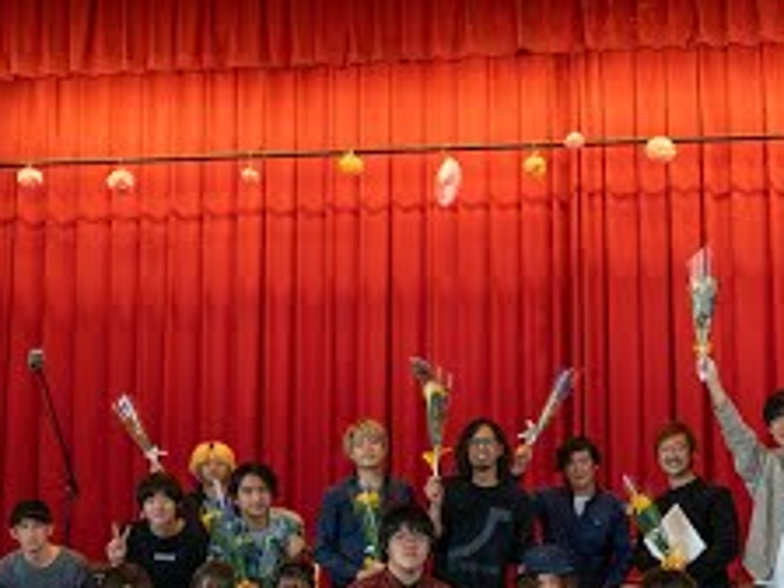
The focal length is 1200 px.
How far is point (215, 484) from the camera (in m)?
4.50
